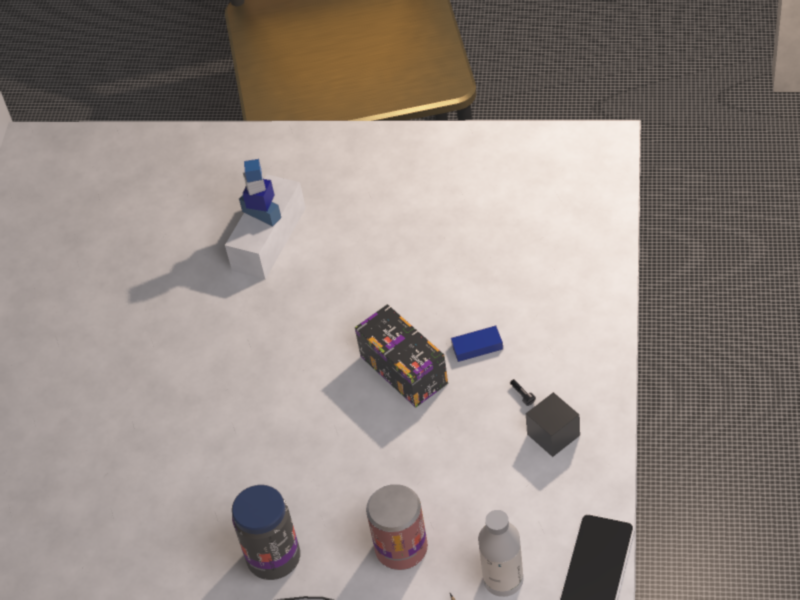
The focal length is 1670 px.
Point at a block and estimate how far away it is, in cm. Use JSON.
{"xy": [553, 424], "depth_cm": 235.7}
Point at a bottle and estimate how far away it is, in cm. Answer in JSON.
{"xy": [500, 555], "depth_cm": 217.2}
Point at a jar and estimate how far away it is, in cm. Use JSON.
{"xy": [265, 532], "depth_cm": 221.2}
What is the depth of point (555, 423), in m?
2.357
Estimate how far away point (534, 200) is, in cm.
269.8
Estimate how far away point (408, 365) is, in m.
2.423
